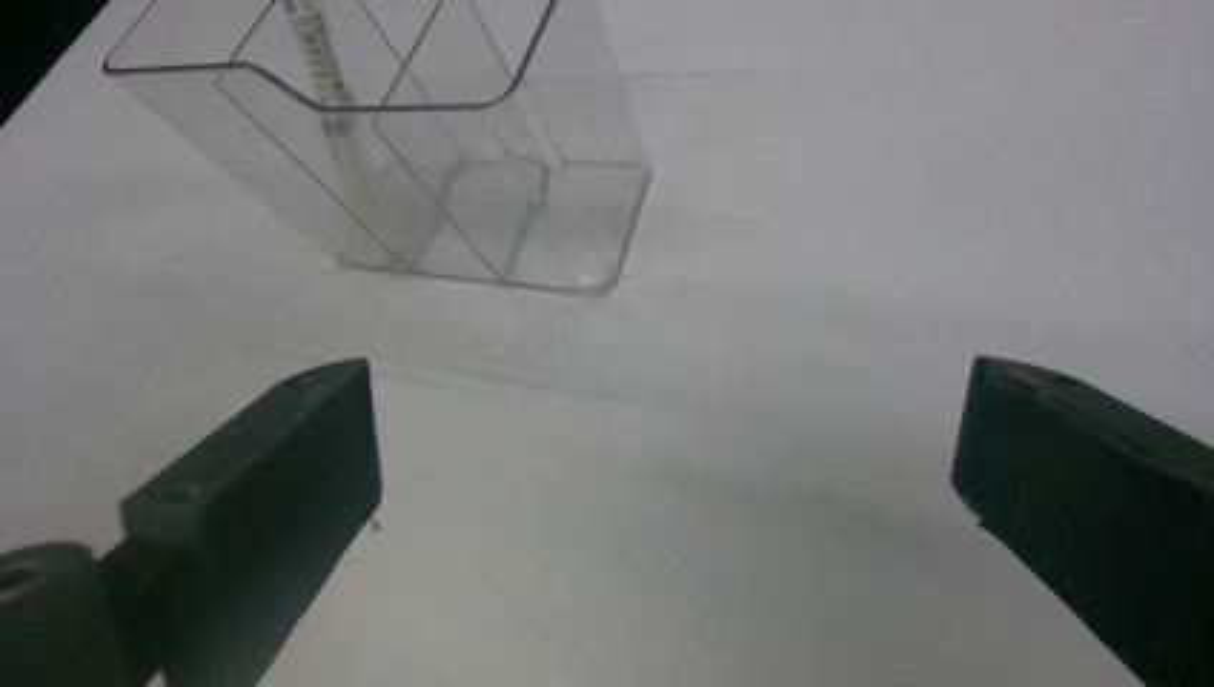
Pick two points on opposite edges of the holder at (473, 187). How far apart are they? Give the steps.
Real span: about 14.2 cm
Edge pixels: (201, 148), (642, 148)
Span in the image = 642 - 201 = 441 px
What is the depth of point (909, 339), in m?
0.18
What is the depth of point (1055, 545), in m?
0.07
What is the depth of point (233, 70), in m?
0.15
